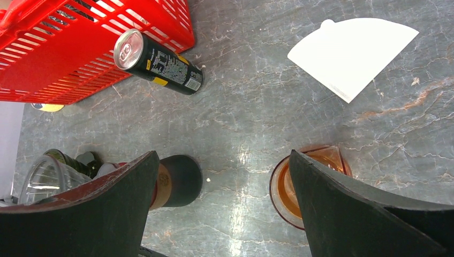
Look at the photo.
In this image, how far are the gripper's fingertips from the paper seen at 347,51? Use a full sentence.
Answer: The paper seen at 347,51 is located 0.276 meters from the end effector's fingertips.
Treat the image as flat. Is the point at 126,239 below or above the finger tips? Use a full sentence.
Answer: The point at 126,239 appears below the finger tips in the image.
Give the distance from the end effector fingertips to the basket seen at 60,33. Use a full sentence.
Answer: The distance separating the basket from the fingertips is 0.299 meters.
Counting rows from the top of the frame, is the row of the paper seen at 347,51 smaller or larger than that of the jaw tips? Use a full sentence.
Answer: The row number is smaller for the paper seen at 347,51.
